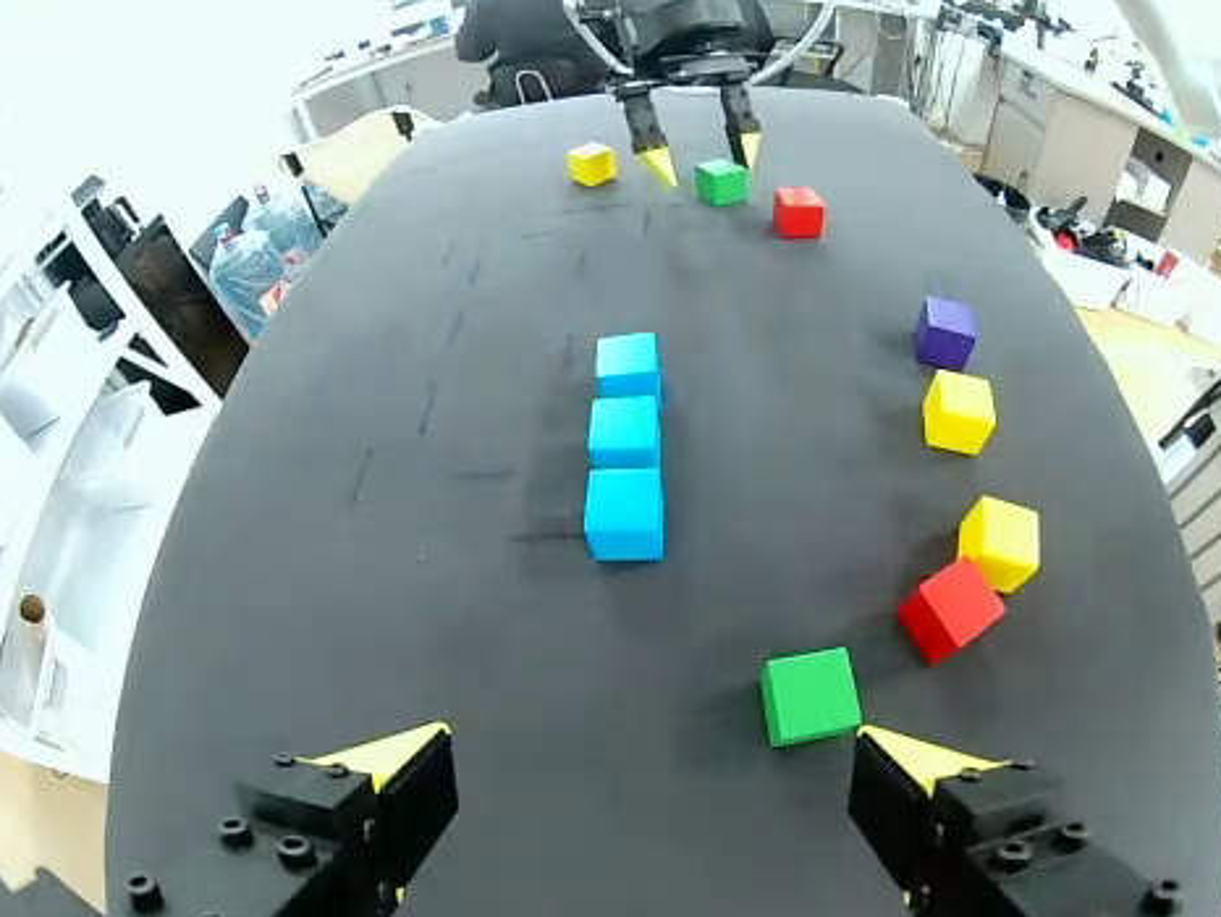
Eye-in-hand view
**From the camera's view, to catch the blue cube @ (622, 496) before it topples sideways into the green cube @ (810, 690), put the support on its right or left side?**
right

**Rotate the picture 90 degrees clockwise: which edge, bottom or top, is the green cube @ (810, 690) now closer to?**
bottom

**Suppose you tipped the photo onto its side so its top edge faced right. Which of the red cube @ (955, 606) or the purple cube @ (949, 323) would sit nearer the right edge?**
the purple cube

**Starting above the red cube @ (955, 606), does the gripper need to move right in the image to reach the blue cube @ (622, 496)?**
no

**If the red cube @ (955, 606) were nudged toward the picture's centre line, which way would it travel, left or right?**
left

